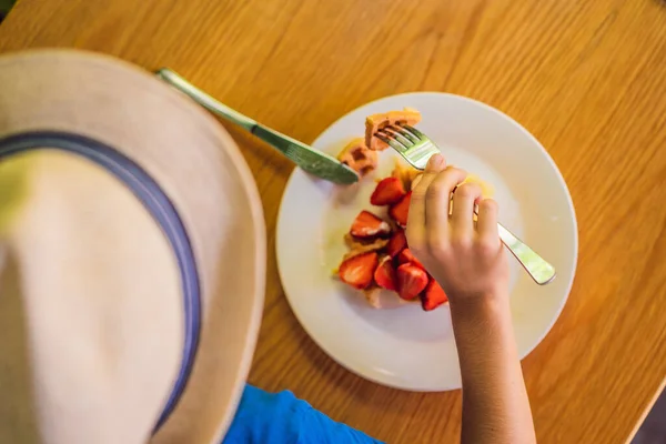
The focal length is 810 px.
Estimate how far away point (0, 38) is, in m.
0.768
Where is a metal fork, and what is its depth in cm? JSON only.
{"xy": [421, 158], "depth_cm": 67.7}
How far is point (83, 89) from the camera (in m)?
0.541
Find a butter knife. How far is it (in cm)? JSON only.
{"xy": [269, 134], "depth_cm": 73.1}
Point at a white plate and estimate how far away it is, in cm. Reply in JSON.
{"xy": [410, 326], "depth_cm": 72.1}
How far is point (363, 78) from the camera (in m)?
0.760
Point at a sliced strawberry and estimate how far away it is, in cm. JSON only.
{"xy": [359, 270], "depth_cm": 71.2}
